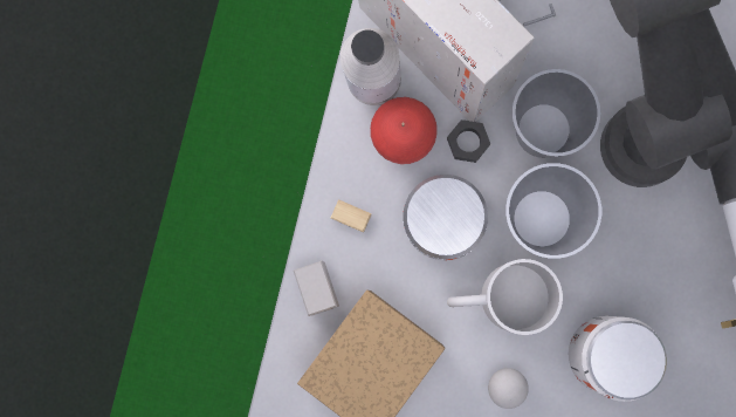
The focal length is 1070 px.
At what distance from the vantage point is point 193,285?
6.367 feet

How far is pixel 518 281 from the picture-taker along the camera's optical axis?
3.559 feet

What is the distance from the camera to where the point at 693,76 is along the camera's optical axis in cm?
87.7

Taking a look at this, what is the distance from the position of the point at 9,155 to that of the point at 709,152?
0.763 meters

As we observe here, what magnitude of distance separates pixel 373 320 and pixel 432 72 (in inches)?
9.98

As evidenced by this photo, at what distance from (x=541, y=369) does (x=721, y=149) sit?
0.290 metres

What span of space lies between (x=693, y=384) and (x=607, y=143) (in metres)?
0.258

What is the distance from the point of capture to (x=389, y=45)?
100.0cm

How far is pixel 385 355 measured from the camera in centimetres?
100.0

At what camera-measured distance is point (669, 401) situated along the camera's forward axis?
3.514ft

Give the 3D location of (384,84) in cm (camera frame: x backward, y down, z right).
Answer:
(-102.3, -11.8, 1.6)

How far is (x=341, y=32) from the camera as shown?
1969mm

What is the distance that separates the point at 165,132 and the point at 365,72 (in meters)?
0.913

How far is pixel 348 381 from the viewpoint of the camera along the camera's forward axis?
3.279ft

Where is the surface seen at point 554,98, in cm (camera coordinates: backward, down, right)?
(-107.7, -11.1, 18.8)

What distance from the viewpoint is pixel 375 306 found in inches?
39.54

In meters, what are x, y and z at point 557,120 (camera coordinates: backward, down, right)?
(-1.097, -0.091, 0.195)
